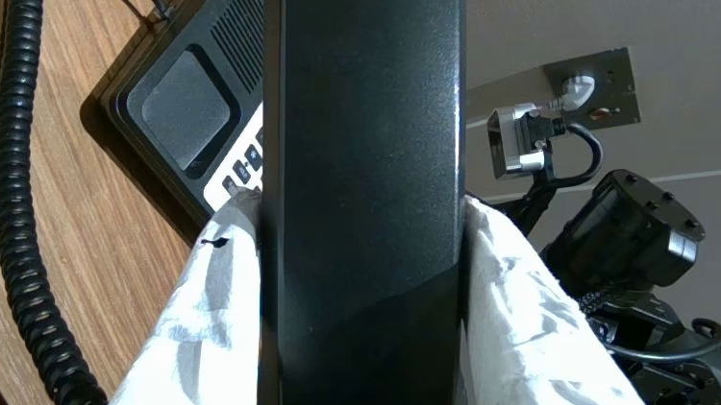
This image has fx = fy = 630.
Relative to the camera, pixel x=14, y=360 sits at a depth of 263 millimetres.
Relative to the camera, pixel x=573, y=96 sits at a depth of 737 millimetres.
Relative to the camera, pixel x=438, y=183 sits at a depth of 100 millimetres.
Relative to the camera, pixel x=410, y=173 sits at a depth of 101 millimetres.
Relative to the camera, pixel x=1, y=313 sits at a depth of 260 millimetres.
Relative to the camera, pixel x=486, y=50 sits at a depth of 716 millimetres.
